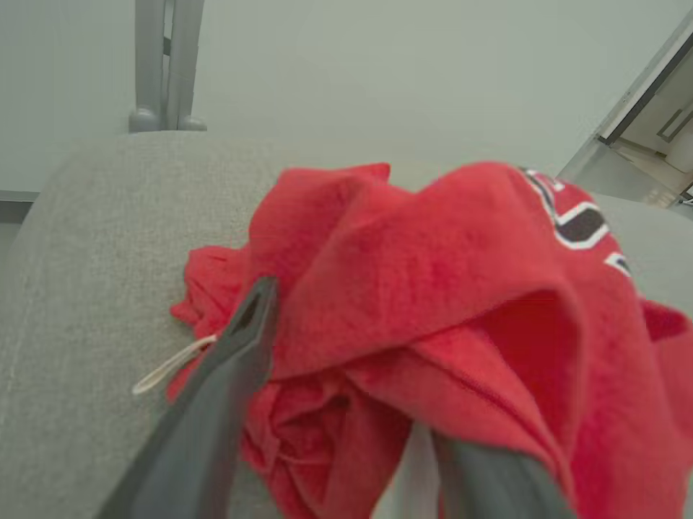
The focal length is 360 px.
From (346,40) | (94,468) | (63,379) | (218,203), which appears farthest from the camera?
(346,40)

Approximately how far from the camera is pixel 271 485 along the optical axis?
113mm

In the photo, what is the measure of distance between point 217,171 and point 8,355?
0.16m

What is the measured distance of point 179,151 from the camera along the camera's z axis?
10.05 inches

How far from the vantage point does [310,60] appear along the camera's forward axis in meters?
0.55

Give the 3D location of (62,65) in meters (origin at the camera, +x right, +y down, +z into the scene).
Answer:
(-0.373, -0.256, 0.425)

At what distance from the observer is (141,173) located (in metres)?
0.23

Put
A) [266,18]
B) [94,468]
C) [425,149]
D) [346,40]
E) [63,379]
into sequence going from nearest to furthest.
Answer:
[94,468], [63,379], [266,18], [346,40], [425,149]

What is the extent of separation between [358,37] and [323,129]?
0.16m

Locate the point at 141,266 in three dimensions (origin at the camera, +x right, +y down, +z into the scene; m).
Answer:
(-0.105, 0.004, 0.174)

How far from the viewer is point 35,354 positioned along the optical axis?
5.63 inches

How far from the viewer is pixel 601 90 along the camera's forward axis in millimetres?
817

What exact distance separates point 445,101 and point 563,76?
0.27m

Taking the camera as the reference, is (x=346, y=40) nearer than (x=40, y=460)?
No

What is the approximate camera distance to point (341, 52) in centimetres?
55.4

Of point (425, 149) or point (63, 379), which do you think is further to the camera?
point (425, 149)

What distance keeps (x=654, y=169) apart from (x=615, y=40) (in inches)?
123.82

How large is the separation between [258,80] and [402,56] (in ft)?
0.81

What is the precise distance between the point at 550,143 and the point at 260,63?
2.380ft

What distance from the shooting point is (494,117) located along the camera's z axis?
30.08 inches

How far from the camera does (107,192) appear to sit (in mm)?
212

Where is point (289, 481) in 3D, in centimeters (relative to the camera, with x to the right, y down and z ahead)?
(-1.8, 7.1, 11.1)
